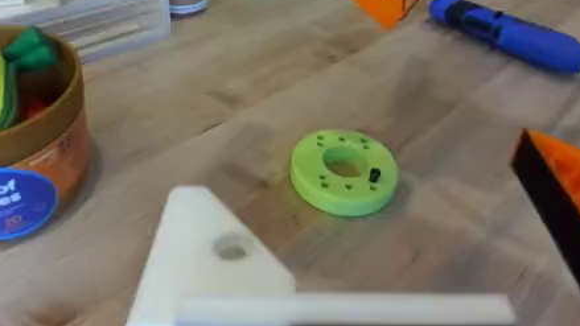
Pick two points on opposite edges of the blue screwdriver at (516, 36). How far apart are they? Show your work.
True size ≈ 4.4 cm
Edges: (510, 55), (522, 20)
Size in pixels = √((522 − 510)² + (55 − 20)²) = 37 px
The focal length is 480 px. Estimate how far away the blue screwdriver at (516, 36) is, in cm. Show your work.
Distance from the camera = focal length × true size / size in pixels = 480 × 4.4 / 37 = 57.1 cm
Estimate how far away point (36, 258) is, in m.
0.319
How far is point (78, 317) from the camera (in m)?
0.290
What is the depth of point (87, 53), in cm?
50.2
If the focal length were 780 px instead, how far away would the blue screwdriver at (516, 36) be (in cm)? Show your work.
Distance from the camera = focal length × true size / size in pixels = 780 × 4.4 / 37 = 92.8 cm
